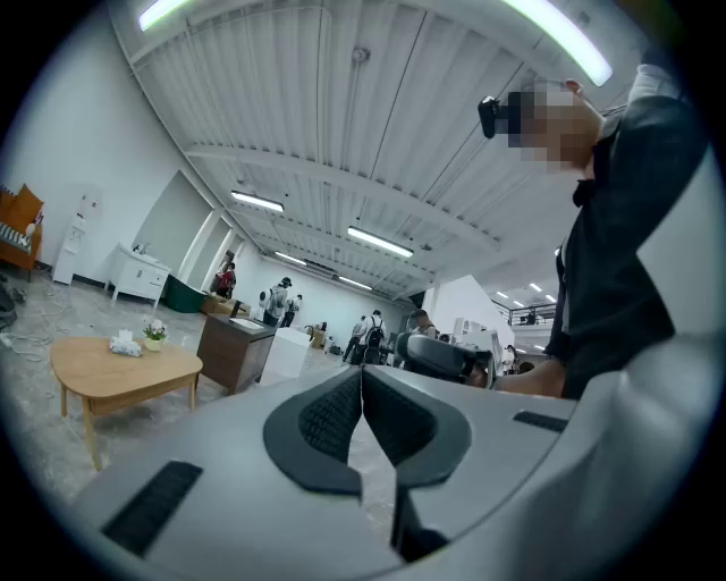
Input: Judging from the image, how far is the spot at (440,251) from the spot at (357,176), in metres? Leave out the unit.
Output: 2.051
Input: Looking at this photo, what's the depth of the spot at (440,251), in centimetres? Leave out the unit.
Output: 309.1
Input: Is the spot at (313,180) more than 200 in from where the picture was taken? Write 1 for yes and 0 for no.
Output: 0
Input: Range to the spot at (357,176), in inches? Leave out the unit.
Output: 80.0
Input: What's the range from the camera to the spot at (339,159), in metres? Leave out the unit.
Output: 1.863
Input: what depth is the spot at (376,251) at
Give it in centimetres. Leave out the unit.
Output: 402.4
